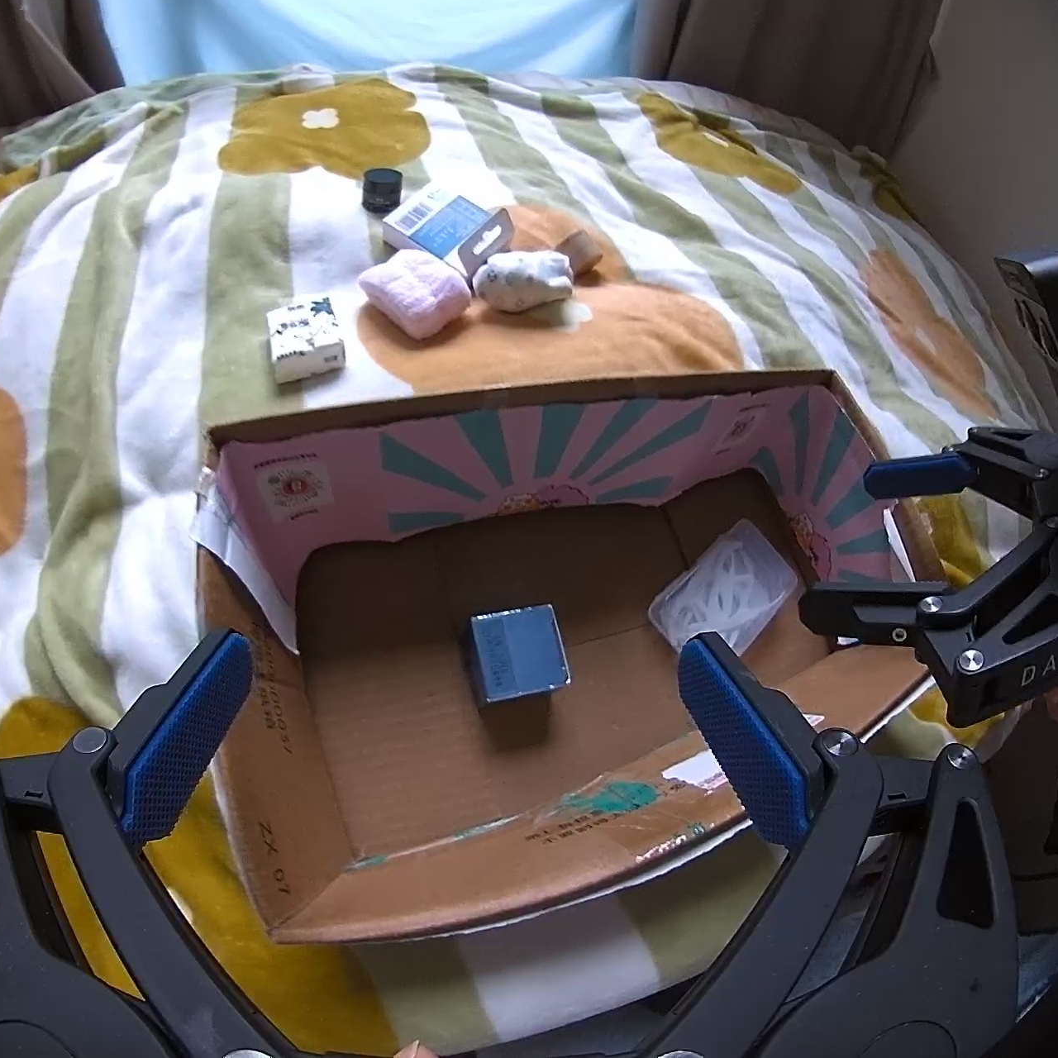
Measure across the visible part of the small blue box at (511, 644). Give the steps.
Real span ≈ 4.2 cm
Opposite edges: (505, 610), (523, 700)
Apparent span = √((523 - 505)² + (700 - 610)²) = 92 px
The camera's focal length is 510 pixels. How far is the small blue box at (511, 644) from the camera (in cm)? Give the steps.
Distance = focal length × real span / apparent span = 510 × 4.2 / 92 = 23.3 cm
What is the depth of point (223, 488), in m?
0.18
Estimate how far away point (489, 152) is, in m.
0.44
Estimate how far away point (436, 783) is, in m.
0.21
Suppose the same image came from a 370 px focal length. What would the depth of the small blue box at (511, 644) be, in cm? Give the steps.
Distance = focal length × real span / apparent span = 370 × 4.2 / 92 = 16.9 cm
